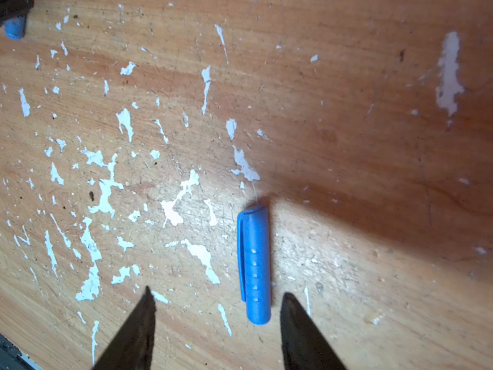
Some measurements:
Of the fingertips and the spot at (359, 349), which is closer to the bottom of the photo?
the spot at (359, 349)
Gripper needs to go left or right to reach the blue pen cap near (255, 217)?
right
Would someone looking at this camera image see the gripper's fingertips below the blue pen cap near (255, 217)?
yes
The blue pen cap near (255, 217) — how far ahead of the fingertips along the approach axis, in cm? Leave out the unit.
4.3
